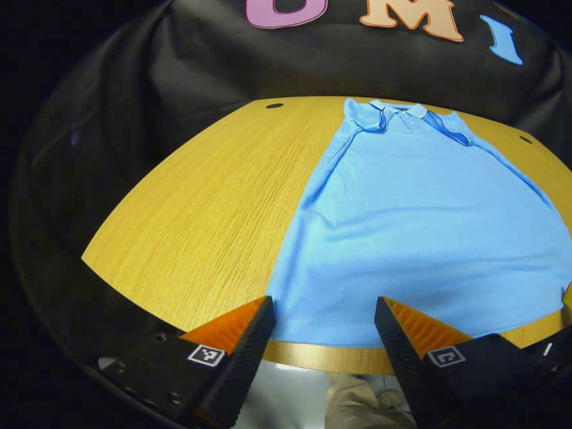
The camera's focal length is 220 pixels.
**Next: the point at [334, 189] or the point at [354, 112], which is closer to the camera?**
point at [334, 189]

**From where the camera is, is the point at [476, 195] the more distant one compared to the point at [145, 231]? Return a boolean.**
false

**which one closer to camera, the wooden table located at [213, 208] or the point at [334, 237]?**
point at [334, 237]

